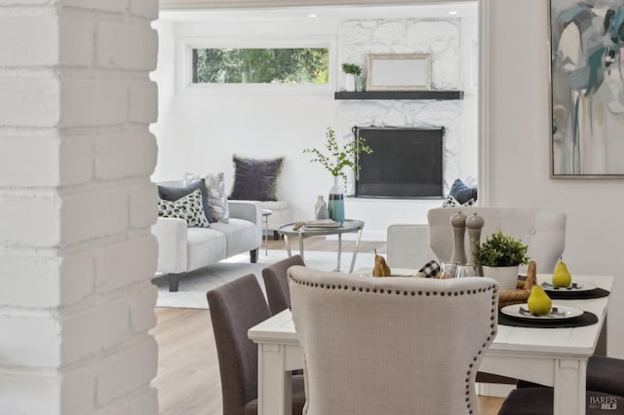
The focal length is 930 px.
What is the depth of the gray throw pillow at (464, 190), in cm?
836.3
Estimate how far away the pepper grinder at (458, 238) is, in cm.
308.2
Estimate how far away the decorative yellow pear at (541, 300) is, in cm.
265.4
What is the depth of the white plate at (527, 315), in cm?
270.1
